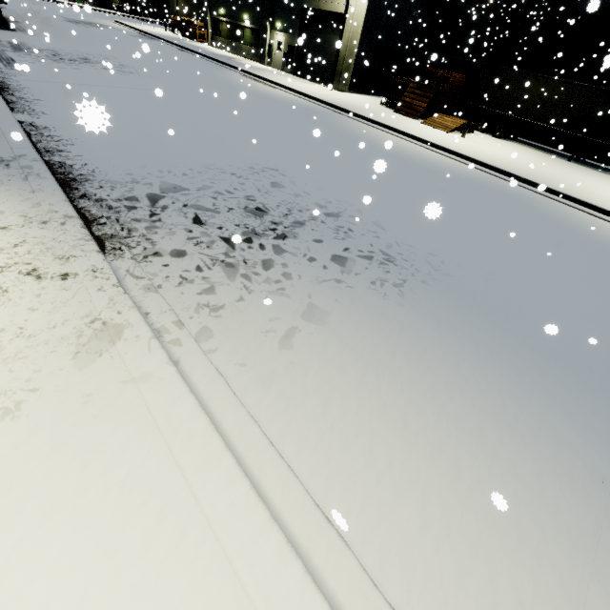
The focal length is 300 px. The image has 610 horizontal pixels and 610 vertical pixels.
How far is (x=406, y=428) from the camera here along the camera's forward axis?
3.31 m

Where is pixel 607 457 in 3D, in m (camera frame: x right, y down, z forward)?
(3.46, 1.75, 3.49)

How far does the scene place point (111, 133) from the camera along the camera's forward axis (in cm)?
841

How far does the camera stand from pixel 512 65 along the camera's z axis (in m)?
24.9

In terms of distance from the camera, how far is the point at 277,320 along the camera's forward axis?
415cm

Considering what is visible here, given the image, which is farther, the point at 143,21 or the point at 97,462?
the point at 143,21

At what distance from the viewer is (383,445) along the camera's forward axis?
10.2 feet

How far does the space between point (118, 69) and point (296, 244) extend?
1730 cm

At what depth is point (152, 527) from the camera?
208cm

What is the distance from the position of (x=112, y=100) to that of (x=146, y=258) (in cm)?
1020

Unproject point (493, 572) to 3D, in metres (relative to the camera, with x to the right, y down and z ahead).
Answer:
(1.53, 2.17, 2.47)

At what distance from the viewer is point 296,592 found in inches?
76.6

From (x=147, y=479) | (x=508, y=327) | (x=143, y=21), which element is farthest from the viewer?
(x=143, y=21)

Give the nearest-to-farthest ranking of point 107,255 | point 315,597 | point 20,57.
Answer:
1. point 315,597
2. point 107,255
3. point 20,57

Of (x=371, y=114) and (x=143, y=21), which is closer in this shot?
(x=371, y=114)

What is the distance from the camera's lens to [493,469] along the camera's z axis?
314cm

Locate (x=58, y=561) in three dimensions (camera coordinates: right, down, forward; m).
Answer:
(-1.52, 1.58, 1.88)

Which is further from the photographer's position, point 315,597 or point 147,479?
point 147,479

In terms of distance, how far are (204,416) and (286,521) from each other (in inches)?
42.4

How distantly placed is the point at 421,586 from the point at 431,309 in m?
3.60

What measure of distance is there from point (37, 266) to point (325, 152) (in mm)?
9635

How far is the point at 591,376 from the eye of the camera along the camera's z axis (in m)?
4.49

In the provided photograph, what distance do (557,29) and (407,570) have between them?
123 ft
